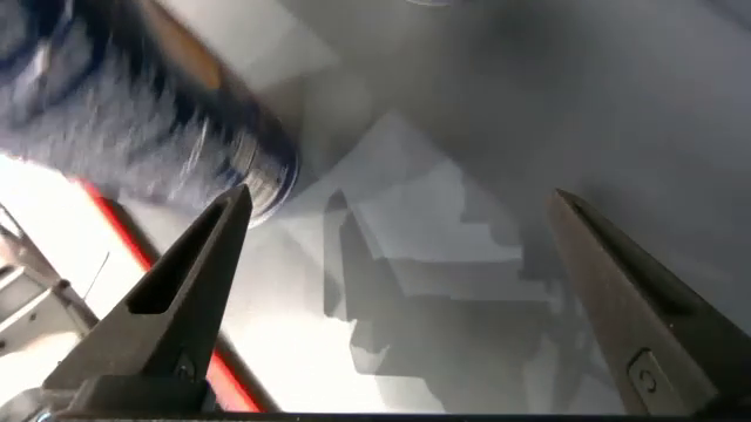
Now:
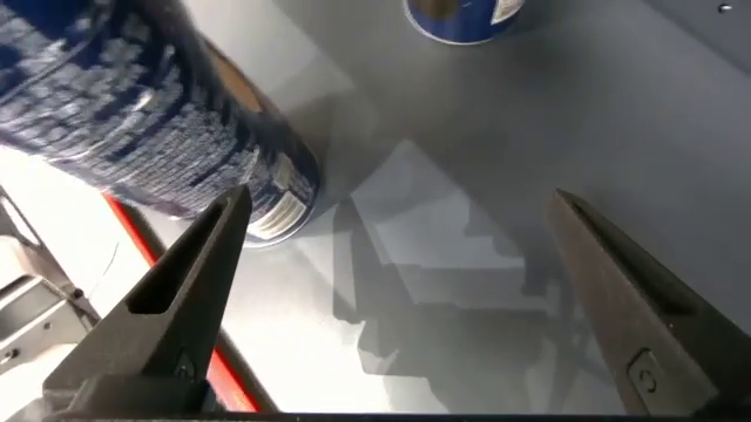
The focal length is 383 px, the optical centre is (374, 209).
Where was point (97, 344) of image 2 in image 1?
on the gripper
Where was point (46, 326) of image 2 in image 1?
[32, 317]
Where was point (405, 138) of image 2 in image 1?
[388, 112]
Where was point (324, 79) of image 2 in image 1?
[299, 52]
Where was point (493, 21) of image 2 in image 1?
out of view
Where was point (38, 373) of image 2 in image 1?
[25, 365]
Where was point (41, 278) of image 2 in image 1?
[24, 268]
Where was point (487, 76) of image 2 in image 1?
[469, 44]
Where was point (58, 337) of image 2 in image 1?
[44, 327]
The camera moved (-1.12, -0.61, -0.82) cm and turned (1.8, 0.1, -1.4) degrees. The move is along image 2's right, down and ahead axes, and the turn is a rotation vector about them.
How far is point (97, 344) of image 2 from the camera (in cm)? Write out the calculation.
In image 1: it moves with the camera, so can't triangulate
Estimated depth ≈ 6.8 cm
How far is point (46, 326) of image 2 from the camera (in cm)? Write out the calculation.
In image 1: (32, 317)
Lens distortion: small
Without the rotation = (32, 317) rotated by (-1.8, -0.1, 1.4) degrees = (25, 322)
Shift in x = 25 − 46 = -21 px
Pixels from centre = 25 − 374 = -349 px
Depth = (focal length × move right − pixels from centre × move ahead) / shift = (383 × (-1.12) − (-349) × (-0.82)) / (-21) = (-428.96 − 286.18) / (-21) = -715.14 / (-21) = 34.1 cm
